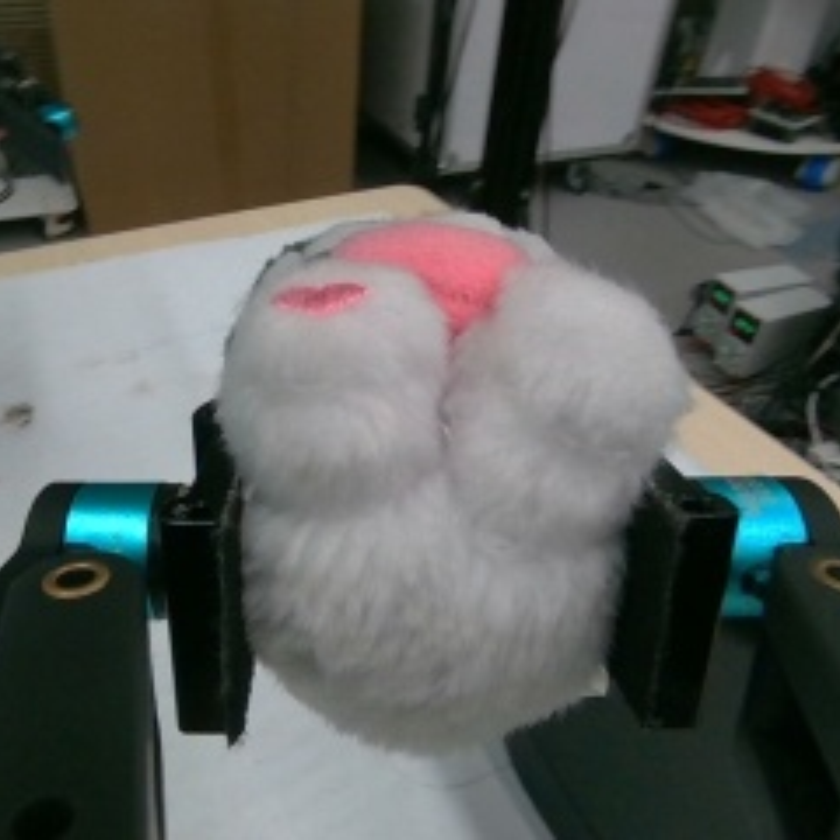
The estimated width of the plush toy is 47 mm.
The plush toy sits 84 mm from the camera.
